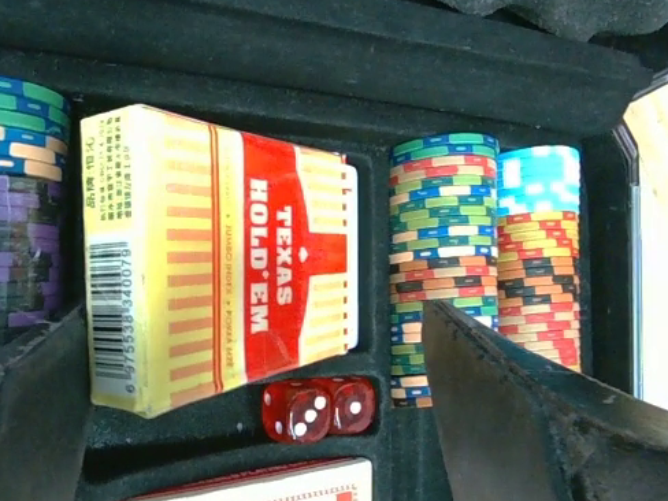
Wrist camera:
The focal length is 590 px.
The point at (x=140, y=467) lies at roughly 16 centimeters from the camera.
Of the point at (x=178, y=77) and the point at (x=112, y=197), the one sitting further away is the point at (x=178, y=77).
Comparing how far the point at (x=75, y=214) and the point at (x=349, y=423) are from the camera, the nearer is the point at (x=75, y=214).
